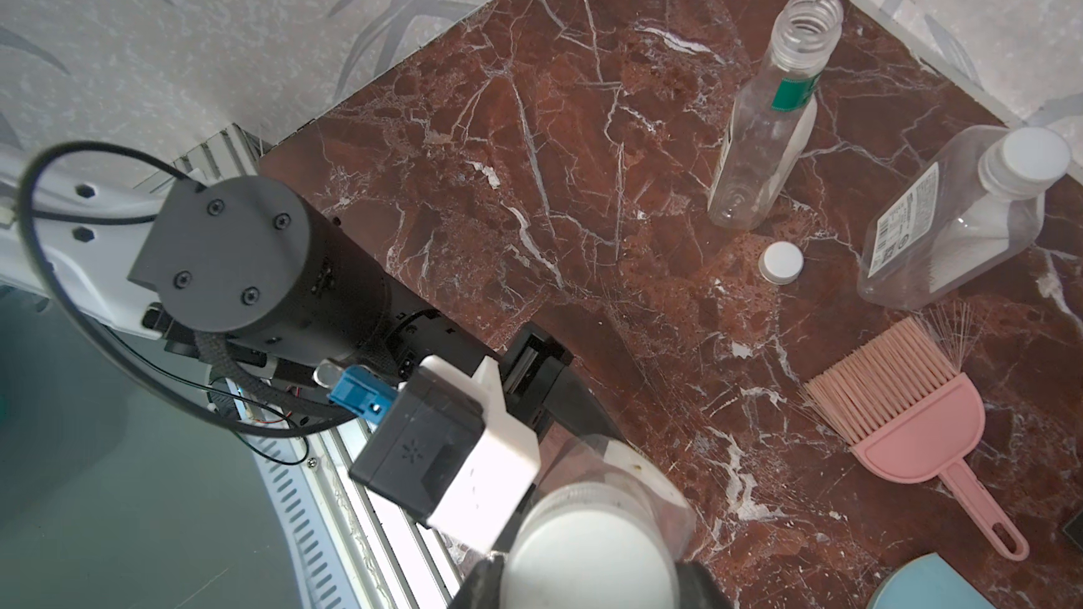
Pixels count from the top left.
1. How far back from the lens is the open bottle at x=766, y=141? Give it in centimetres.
33.2 centimetres.
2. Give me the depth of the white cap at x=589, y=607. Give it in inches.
3.5 inches.
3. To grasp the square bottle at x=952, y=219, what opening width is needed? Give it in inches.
3.5 inches.
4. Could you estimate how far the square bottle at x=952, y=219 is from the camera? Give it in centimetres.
30.1 centimetres.
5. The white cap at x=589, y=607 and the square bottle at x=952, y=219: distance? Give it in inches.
14.2 inches.
